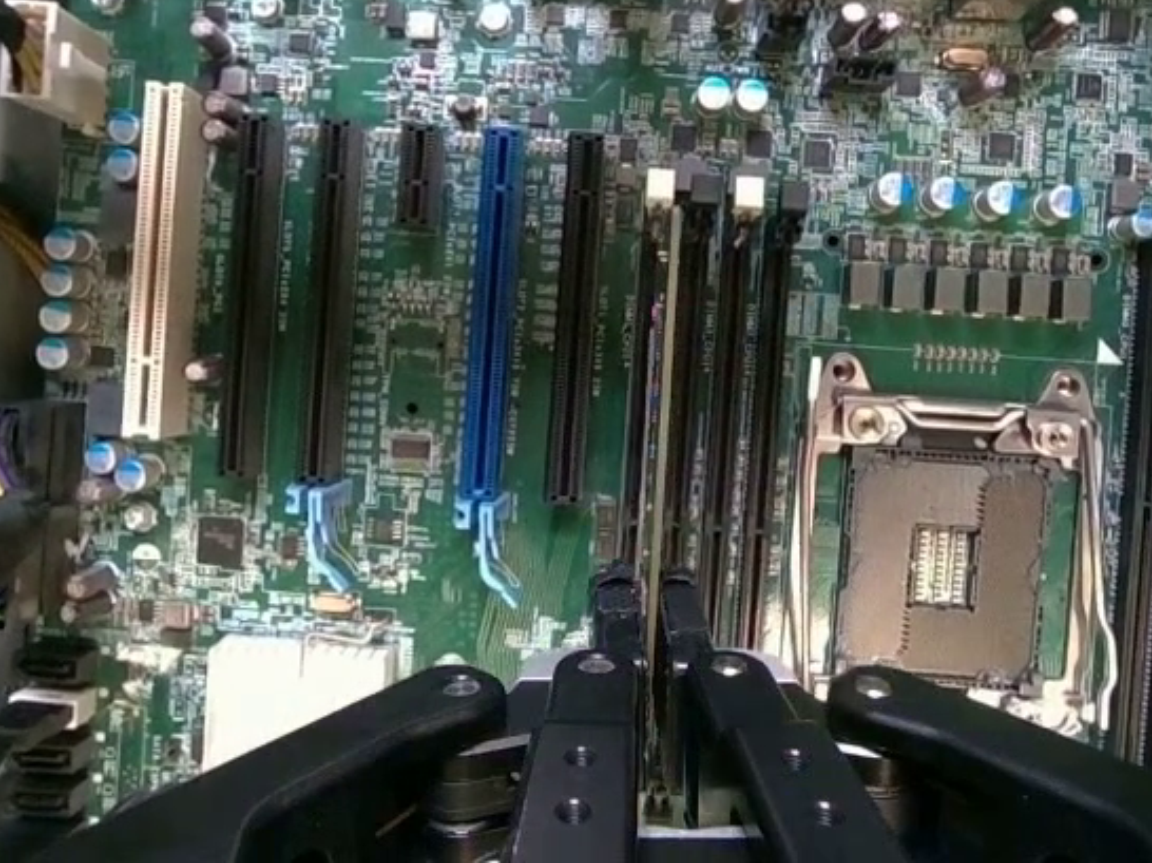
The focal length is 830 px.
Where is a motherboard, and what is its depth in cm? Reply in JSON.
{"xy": [467, 288], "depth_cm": 21.1}
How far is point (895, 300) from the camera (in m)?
0.20
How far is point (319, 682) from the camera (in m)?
0.20
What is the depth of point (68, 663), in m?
0.20
